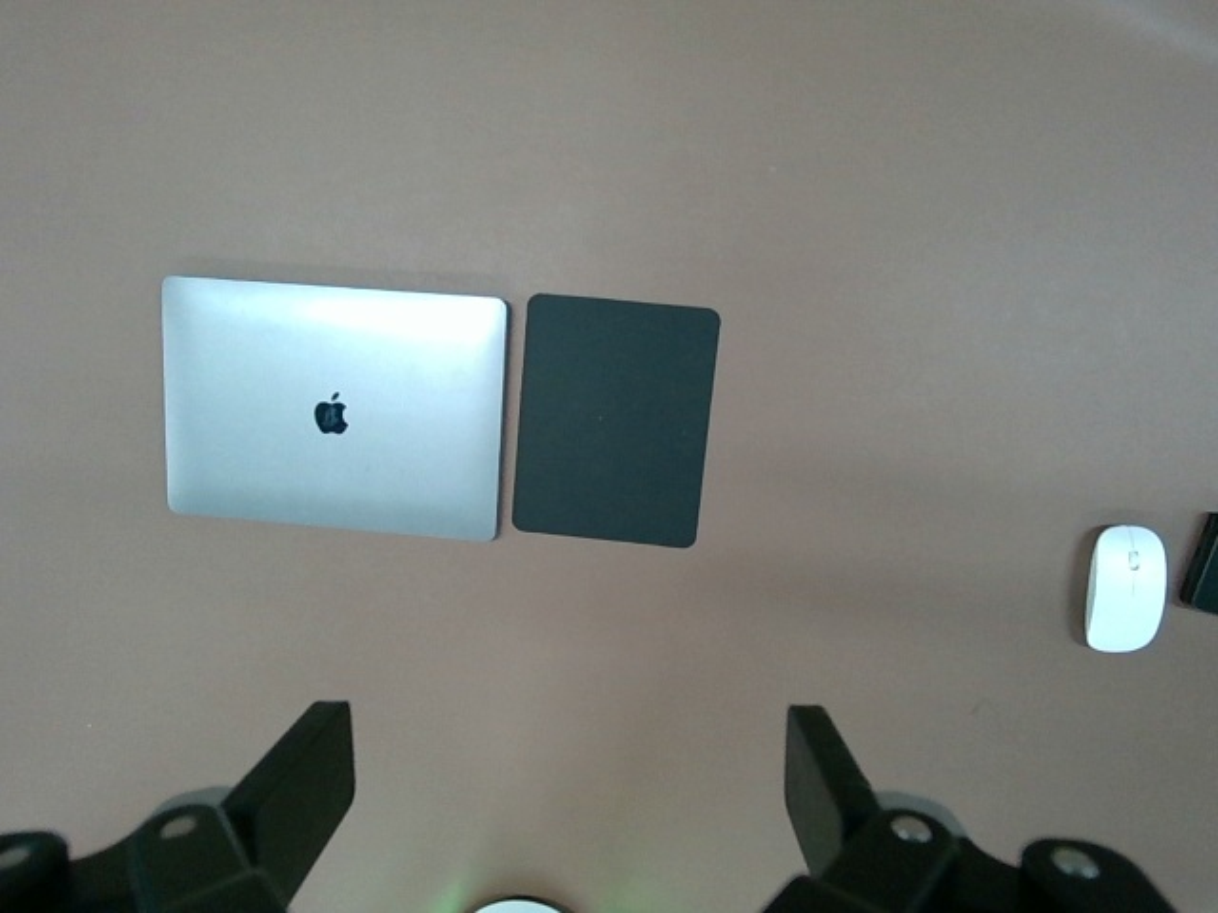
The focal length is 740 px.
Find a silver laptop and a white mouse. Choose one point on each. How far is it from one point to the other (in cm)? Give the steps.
Silver laptop: at (328, 407), depth ≈ 64.3 cm
White mouse: at (1127, 590), depth ≈ 61.5 cm
Difference in the image plane ≈ 69.9 cm
Depth difference = 64.3 − 61.5 = 2.8 cm
Straight-line distance = √(difference in the image plane² + depth difference²) = √(69.9² + 2.8²) = 70.0 cm
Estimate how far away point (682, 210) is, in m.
0.610
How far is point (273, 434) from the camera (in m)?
0.652
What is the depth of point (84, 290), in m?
0.648
